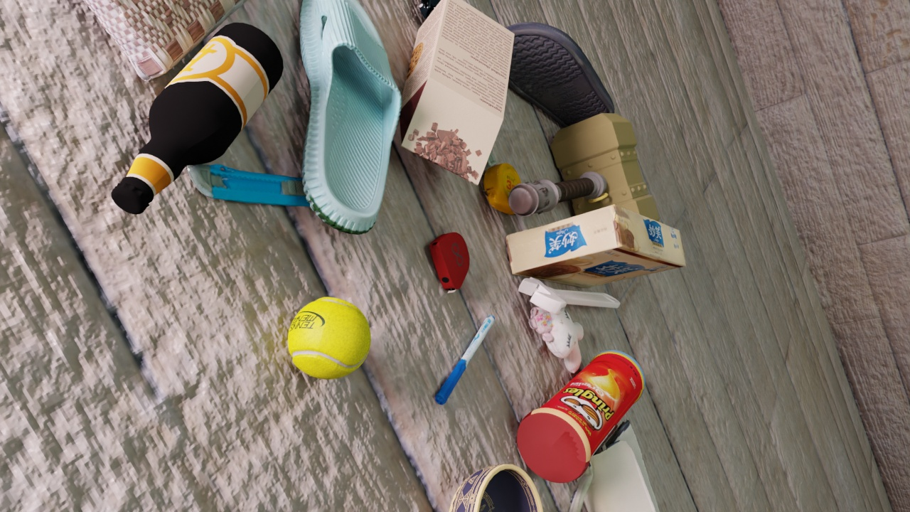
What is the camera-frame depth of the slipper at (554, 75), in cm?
95.5
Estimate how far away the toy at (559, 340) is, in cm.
84.5
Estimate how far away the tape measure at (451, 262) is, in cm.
71.8
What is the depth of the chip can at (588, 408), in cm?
80.6
